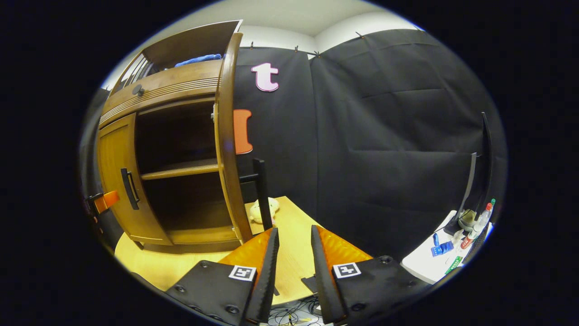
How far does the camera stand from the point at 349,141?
0.804m

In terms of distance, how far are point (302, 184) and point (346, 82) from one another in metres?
0.854

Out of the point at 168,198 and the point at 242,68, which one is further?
the point at 242,68

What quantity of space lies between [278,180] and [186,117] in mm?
726

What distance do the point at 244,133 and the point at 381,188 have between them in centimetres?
88.8

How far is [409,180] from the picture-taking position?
538 millimetres

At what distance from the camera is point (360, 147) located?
0.750 meters

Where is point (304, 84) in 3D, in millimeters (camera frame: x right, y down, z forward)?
(103, -698, 941)

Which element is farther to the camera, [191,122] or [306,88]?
[306,88]

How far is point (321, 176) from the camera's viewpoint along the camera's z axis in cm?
101.6

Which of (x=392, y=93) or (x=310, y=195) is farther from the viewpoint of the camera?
(x=310, y=195)

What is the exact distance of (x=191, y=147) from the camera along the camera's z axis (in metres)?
0.612

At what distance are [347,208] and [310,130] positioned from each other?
64.7cm

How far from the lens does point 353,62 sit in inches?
26.23

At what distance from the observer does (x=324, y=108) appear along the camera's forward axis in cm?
93.1

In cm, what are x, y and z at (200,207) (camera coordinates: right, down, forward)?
(-49.8, 25.4, 66.6)

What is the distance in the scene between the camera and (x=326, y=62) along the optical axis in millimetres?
834
